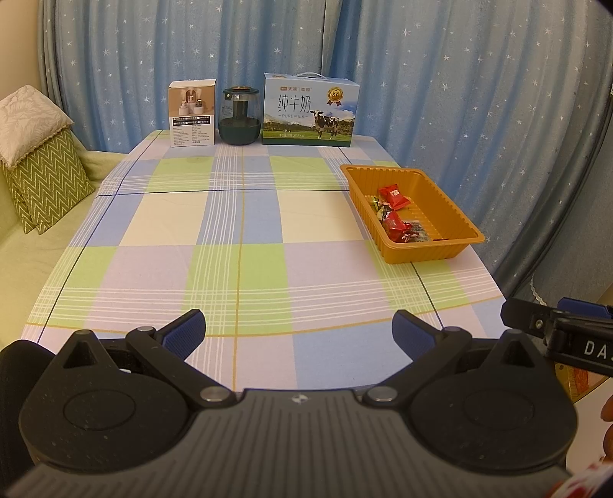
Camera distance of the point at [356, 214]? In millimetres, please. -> 571
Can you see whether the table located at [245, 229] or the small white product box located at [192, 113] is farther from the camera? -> small white product box
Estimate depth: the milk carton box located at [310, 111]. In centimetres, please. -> 76.6
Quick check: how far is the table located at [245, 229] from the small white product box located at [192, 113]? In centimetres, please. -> 44.5
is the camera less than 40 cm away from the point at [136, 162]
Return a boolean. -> false
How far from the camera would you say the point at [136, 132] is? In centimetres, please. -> 115.7
